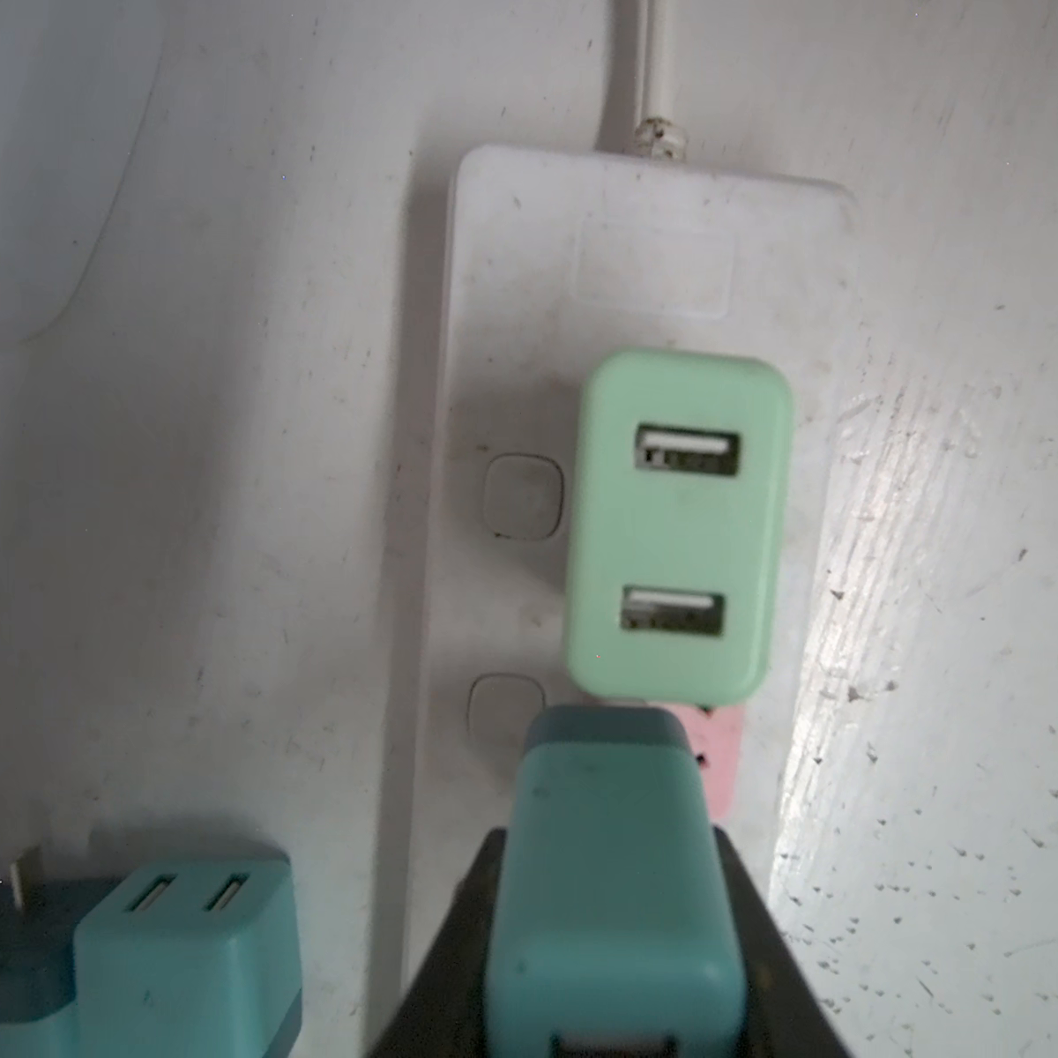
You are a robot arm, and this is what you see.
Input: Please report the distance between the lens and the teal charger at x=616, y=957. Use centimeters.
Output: 6cm
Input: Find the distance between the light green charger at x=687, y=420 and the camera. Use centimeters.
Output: 7cm
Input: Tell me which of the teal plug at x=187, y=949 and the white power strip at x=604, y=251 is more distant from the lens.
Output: the teal plug
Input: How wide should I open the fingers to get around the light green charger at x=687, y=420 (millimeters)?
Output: 25mm
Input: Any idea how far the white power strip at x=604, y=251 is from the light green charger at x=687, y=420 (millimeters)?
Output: 54mm
